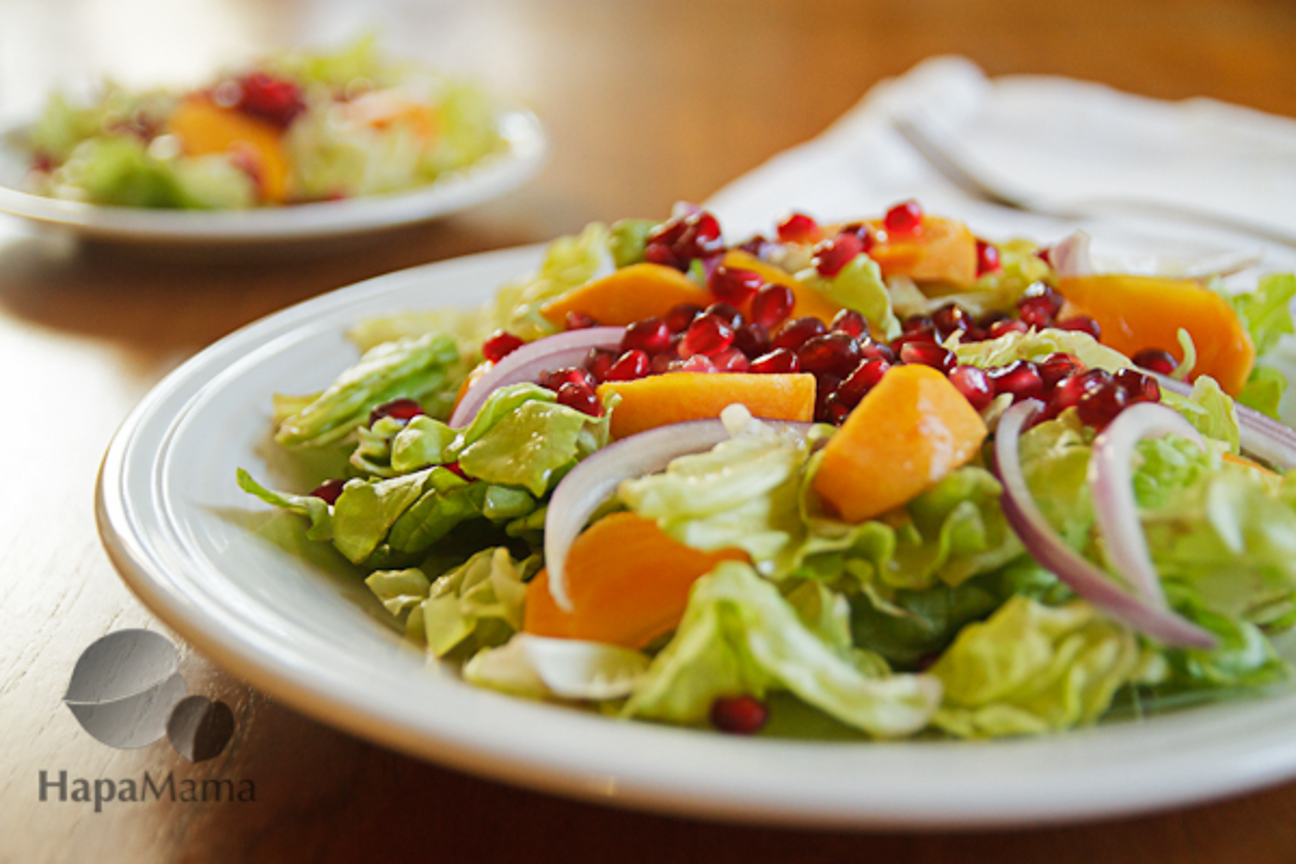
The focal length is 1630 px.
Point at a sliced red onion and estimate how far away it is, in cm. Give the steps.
Pixel: (612, 474)
Opposite edges: (545, 538), (811, 424)
Span in pixels = sqrt((811 - 545)^2 + (538 - 424)^2) = 289 px
True span ≈ 5.6 cm
Distance = focal length * true span / span in pixels = 1630 * 5.6 / 289 = 31.6 cm
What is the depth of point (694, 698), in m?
0.275
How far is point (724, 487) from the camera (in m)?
0.292
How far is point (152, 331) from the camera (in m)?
0.522
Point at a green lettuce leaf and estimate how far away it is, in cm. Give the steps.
Pixel: (767, 662)
Opposite edges: (672, 640), (938, 700)
Span in pixels = sqrt((938 - 672)^2 + (700 - 640)^2) = 273 px
True span ≈ 4.6 cm
Distance = focal length * true span / span in pixels = 1630 * 4.6 / 273 = 27.5 cm
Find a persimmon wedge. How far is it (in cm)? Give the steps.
Pixel: (621, 584)
Opposite edges: (523, 618), (739, 549)
Span in pixels = sqrt((739 - 523)^2 + (618 - 549)^2) = 227 px
True span ≈ 4.1 cm
Distance = focal length * true span / span in pixels = 1630 * 4.1 / 227 = 29.4 cm
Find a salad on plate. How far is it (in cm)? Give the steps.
Pixel: (264, 137)
Opposite edges: (31, 154), (497, 115)
Span in pixels = sqrt((497 - 31)^2 + (154 - 115)^2) = 468 px
True span ≈ 19.3 cm
Distance = focal length * true span / span in pixels = 1630 * 19.3 / 468 = 67.2 cm
